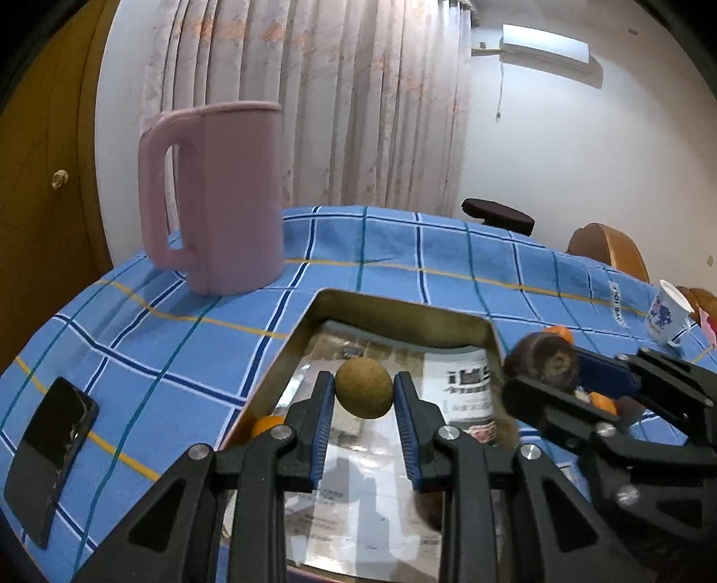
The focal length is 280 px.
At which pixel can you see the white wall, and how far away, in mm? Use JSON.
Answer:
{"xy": [560, 148], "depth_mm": 1629}

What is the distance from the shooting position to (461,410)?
0.185 metres

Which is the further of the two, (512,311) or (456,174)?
(456,174)

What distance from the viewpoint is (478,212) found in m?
1.872

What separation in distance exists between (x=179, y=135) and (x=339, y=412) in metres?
0.273

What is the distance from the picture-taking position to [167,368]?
0.609ft

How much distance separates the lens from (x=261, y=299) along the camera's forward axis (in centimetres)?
28.9

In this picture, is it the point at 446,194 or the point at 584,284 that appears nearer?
the point at 584,284

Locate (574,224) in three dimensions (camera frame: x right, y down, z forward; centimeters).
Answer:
(195.9, -77.1, 187.5)

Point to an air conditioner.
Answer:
[549, 49]

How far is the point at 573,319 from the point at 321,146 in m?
1.138

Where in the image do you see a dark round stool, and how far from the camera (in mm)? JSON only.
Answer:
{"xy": [497, 215], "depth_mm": 1794}

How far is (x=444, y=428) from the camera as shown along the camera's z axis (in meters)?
0.079

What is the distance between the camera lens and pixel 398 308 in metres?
0.227

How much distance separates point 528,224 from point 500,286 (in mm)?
1860

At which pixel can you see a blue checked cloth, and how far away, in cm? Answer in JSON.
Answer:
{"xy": [403, 250], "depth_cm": 37.4}

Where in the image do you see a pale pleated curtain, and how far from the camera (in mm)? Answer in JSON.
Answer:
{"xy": [359, 103], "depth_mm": 1067}

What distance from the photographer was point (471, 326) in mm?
217

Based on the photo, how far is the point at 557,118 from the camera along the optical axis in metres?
1.494

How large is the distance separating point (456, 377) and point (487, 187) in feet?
8.488

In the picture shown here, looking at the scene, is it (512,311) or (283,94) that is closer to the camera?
(512,311)

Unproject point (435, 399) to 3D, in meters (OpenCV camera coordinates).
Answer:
(0.056, 0.068, 0.194)
